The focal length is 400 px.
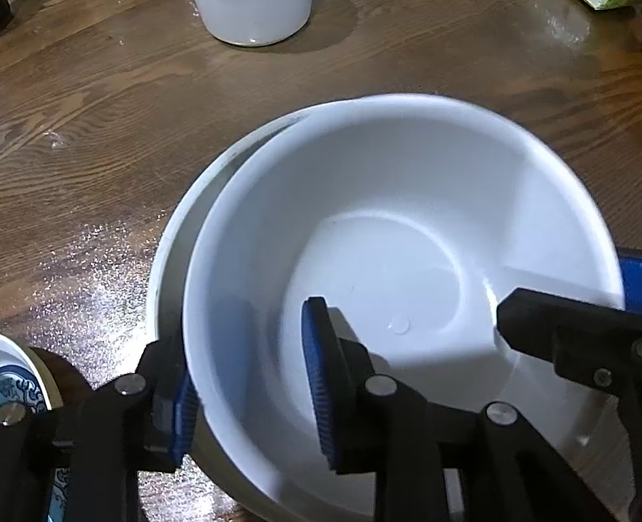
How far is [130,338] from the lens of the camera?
16.1cm

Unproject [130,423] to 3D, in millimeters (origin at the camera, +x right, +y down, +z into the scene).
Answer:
(-36, 33, 68)

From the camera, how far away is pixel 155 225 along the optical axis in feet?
0.59

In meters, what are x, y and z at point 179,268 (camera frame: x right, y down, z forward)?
(-0.041, 0.003, 0.112)

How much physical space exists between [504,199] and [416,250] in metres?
0.04

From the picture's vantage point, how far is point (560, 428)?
92 mm

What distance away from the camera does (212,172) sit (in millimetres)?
121

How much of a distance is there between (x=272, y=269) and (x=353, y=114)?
2.03 inches

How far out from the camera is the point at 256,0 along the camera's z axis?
0.18 meters

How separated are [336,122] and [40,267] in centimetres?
16.4

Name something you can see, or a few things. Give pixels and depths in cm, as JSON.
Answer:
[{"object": "big white bowl", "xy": [397, 251], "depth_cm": 13.6}, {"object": "patterned dish", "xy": [17, 384], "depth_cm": 13.9}]

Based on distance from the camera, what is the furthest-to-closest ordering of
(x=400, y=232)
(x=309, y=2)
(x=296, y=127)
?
(x=309, y=2), (x=400, y=232), (x=296, y=127)

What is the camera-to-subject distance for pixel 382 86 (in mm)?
214

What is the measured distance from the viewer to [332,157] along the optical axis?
116mm

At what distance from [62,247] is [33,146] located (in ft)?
0.26

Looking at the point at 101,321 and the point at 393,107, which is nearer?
the point at 393,107

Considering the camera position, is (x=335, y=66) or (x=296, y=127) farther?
(x=335, y=66)

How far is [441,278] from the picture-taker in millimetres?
135
